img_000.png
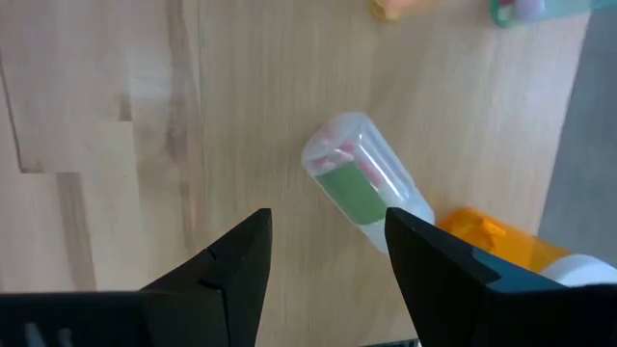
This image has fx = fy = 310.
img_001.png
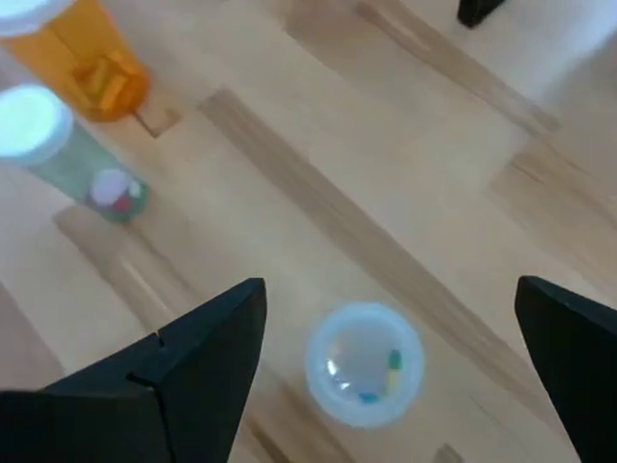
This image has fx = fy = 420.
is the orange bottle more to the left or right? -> Left.
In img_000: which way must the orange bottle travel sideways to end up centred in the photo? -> Left.
